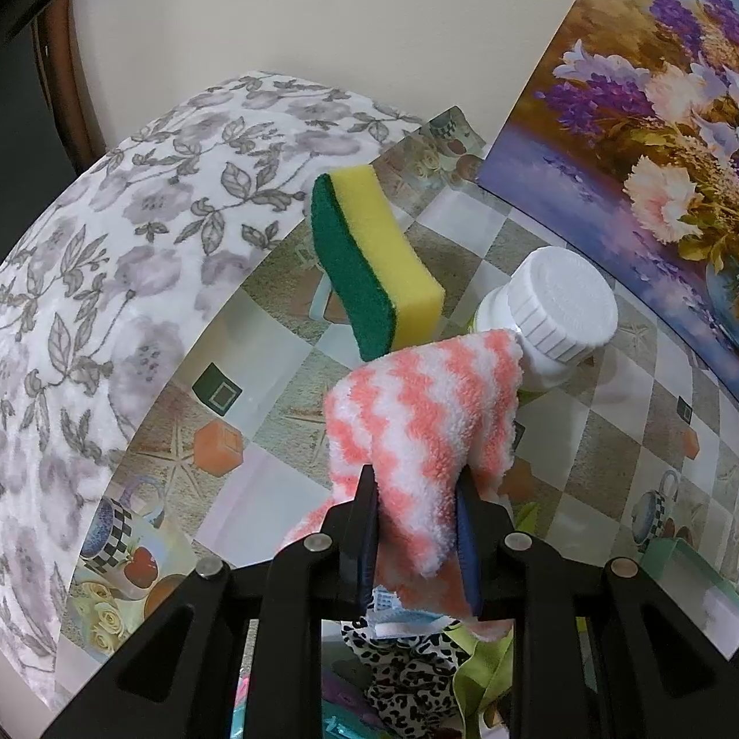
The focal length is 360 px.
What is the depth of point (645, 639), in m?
0.04
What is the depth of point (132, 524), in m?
0.14
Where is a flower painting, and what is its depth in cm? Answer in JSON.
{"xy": [643, 163], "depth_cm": 21.0}
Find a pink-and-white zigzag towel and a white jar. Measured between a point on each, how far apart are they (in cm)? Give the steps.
Pink-and-white zigzag towel: at (424, 411), depth ≈ 11.3 cm
White jar: at (556, 301), depth ≈ 13.2 cm
Gap in the image plane ≈ 6.9 cm
Depth gap = 13.2 − 11.3 = 1.9 cm
Distance = √(gap in the image plane² + depth gap²) = √(6.9² + 1.9²) = 7.2 cm
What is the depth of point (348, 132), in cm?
29.3
